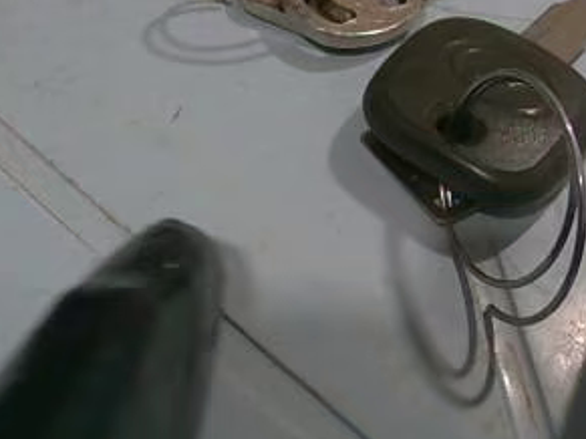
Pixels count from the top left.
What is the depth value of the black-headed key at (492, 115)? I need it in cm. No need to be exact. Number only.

11

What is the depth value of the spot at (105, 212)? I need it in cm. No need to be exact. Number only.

12

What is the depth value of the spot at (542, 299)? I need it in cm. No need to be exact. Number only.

11

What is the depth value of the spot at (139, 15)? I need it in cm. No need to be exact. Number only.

14

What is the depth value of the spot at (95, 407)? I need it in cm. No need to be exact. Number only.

7

